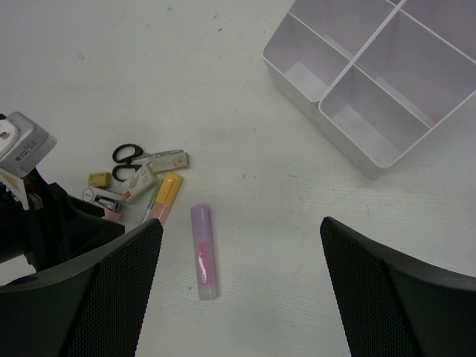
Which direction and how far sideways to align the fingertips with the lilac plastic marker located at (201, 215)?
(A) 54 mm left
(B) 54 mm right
A
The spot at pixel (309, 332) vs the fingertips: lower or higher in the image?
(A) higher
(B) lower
B
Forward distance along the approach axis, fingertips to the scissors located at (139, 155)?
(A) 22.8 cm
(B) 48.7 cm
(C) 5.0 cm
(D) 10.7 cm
A
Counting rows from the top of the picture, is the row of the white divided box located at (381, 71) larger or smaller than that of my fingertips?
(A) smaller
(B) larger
A
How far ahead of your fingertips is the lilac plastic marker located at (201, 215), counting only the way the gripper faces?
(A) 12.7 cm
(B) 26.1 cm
A
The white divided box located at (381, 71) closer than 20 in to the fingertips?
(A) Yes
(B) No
A
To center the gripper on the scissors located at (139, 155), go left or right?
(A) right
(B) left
B
